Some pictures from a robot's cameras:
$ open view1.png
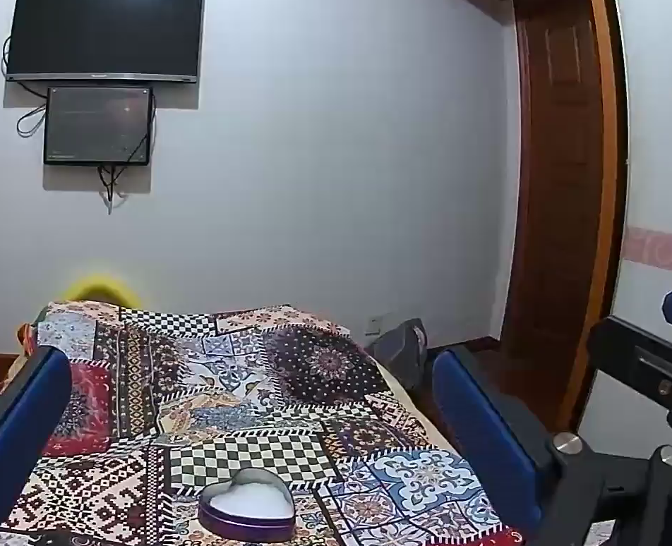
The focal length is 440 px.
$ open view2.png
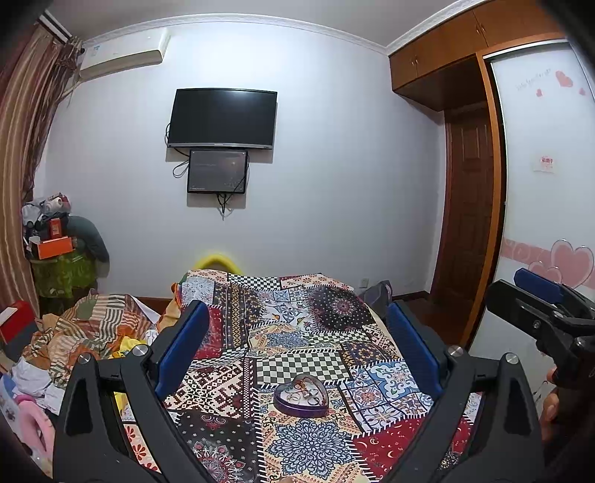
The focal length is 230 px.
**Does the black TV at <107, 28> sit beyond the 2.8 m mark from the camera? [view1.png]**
no

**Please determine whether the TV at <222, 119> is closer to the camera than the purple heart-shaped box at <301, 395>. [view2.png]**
no

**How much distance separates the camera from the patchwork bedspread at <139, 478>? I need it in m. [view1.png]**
approximately 0.43 m

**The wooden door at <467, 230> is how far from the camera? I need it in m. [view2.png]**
approximately 1.63 m

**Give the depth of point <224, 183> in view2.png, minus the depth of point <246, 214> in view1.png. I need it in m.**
-0.27 m

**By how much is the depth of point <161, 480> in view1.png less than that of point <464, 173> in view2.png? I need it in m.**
1.20 m

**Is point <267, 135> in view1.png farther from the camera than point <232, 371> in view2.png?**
yes

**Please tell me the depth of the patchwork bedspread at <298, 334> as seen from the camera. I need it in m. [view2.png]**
approximately 0.65 m

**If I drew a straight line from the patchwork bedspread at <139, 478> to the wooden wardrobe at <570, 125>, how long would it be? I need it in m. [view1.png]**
approximately 2.17 m

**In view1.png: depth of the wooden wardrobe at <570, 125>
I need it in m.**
approximately 1.82 m

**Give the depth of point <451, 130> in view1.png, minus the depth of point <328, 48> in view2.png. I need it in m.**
0.60 m

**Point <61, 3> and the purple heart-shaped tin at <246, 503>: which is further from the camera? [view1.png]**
point <61, 3>

